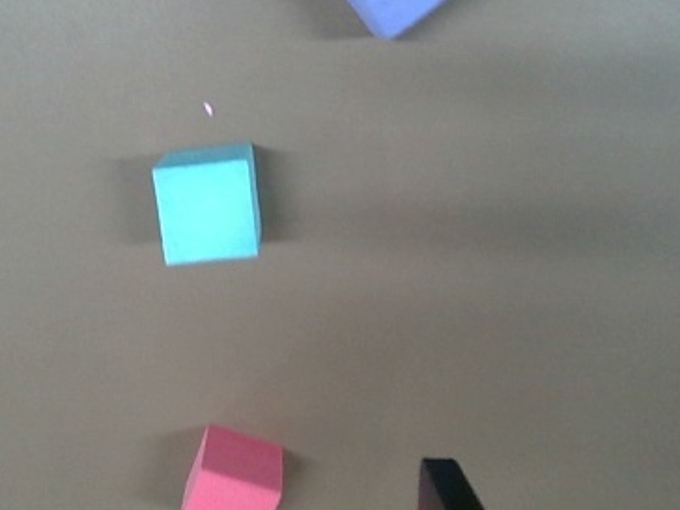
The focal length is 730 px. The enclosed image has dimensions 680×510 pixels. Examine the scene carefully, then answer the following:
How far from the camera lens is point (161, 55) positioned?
0.465m

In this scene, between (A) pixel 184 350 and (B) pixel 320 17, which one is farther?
(A) pixel 184 350

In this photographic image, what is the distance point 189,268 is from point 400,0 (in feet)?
0.768

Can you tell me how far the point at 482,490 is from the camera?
0.596 m

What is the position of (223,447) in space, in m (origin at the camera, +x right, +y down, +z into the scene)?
(-0.088, 0.143, 0.540)

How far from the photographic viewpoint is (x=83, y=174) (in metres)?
0.486

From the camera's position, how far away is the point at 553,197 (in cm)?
52.0

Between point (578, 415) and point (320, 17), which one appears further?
point (578, 415)

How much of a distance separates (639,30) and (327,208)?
0.765 feet

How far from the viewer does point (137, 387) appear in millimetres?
543

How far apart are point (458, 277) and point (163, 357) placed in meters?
0.225

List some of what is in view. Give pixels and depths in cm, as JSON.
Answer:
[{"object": "cyan block", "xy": [208, 206], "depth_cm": 44.1}, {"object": "red cube", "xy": [232, 490], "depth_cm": 51.3}]

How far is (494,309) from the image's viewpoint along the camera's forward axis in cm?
54.5

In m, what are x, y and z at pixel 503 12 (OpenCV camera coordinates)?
(0.105, -0.158, 0.476)

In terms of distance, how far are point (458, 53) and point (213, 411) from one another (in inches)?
12.44

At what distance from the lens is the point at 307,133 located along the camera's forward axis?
1.611 feet

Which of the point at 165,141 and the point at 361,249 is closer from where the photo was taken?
the point at 165,141

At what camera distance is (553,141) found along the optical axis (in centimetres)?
50.7
